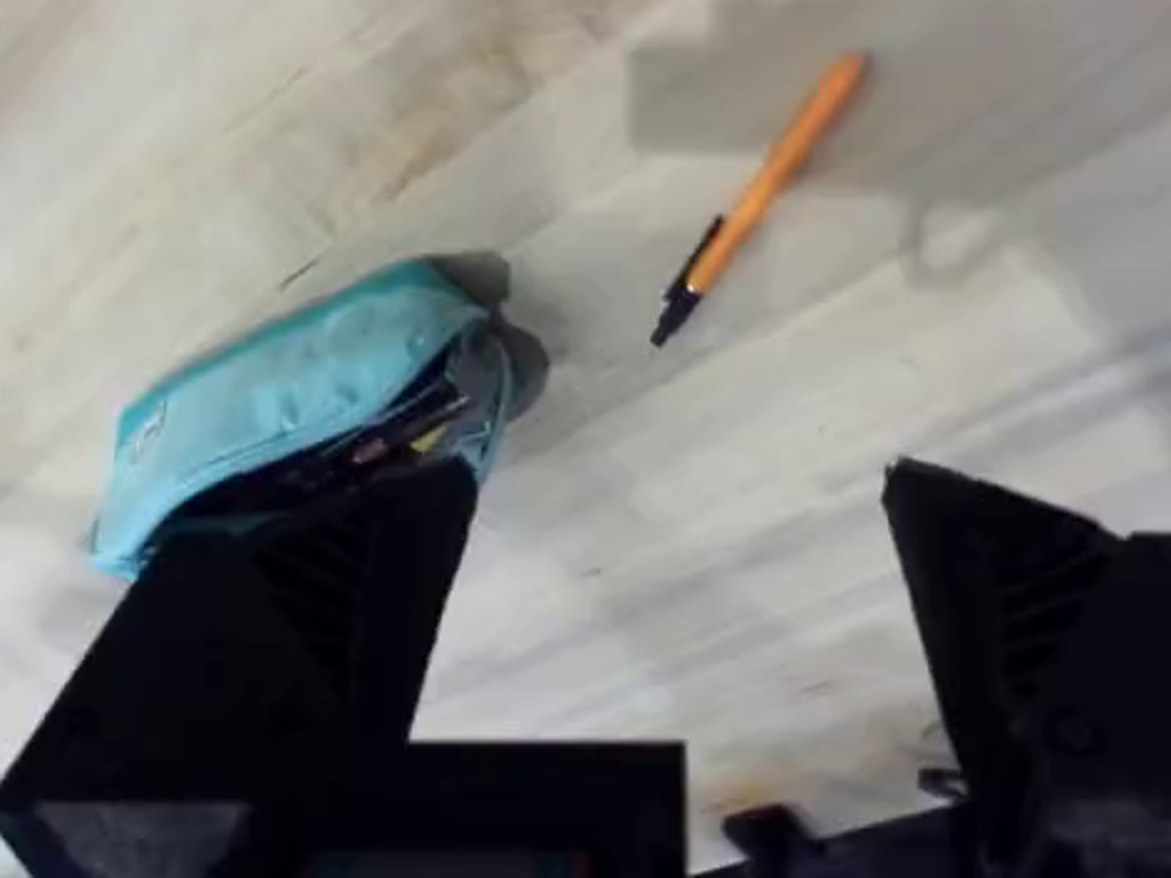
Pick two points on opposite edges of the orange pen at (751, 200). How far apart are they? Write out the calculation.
Real size ~ 14.4 cm
Opposite edges: (653, 337), (859, 52)
Size in the image = sqrt((859 - 653)**2 + (337 - 52)**2) = 352 px
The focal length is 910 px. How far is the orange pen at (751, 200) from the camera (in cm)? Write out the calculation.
Distance from the camera = focal length * real size / size in the image = 910 * 14.4 / 352 = 37.2 cm
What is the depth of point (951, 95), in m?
0.341
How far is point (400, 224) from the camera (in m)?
0.406
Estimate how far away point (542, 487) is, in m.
0.467
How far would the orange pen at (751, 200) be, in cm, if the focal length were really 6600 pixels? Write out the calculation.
Distance from the camera = focal length * real size / size in the image = 6600 * 14.4 / 352 = 270.0 cm
